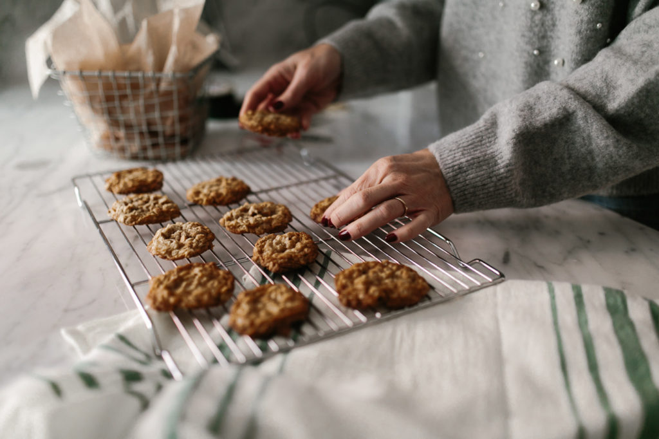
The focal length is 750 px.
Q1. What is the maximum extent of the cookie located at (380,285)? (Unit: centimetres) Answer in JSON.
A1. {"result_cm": 8.1}

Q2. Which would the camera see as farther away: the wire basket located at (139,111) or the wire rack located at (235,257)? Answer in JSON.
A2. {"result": "wire basket"}

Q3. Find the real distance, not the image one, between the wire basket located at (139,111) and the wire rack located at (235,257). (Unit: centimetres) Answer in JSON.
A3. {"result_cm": 32.3}

